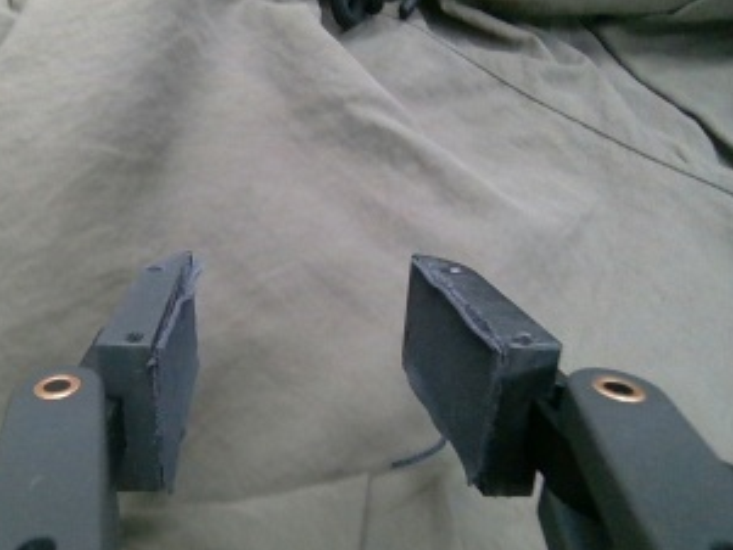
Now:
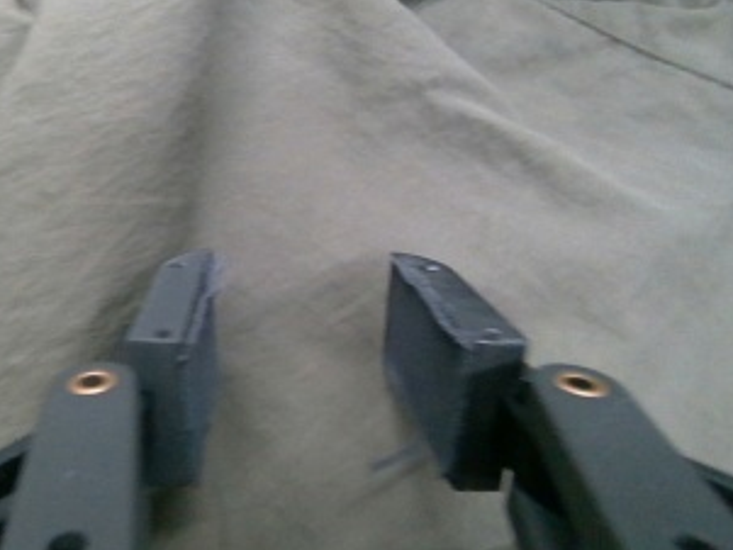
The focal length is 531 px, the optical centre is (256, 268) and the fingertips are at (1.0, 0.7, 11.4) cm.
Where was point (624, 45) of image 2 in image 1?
[510, 87]
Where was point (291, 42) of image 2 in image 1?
[239, 58]
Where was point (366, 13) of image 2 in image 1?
[301, 40]
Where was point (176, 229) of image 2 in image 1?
[136, 202]
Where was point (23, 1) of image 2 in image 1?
[12, 2]
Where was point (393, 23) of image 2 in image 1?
[322, 49]
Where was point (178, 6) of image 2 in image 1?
[140, 1]
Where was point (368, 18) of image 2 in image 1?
[303, 44]
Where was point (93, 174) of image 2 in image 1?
[66, 148]
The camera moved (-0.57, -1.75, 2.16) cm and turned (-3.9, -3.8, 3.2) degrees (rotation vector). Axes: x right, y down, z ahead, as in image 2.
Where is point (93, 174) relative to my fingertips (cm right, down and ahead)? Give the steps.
In image 1: (66, 148)
Lens distortion: small
With the camera's turn undone = (66, 148) rotated by (3.9, 3.8, -3.2) degrees = (95, 122)
Shift in y = 122 - 174 = -52 px
Pixels from centre = 122 - 268 = -146 px
Depth = (focal length × move down - pixels from centre × move ahead) / shift = (531 × (-1.75) - (-146) × 2.16) / (-52) = (-929.25 - (-315.36)) / (-52) = -613.89 / (-52) = 11.8 cm
Right of the camera = (x - centre x) × depth / focal length = (93 - 256) × 11.8 / 531 = -3.6 cm
Down from the camera = (y - centre y) × depth / focal length = (174 - 268) × 11.8 / 531 = -2.1 cm
From the fingertips = (right, down, depth) - fingertips = (-3.6, -2.1, 11.8) - (1.0, 0.7, 11.4) = (-4.6, -2.8, 0.4) cm
Between the fingers? no
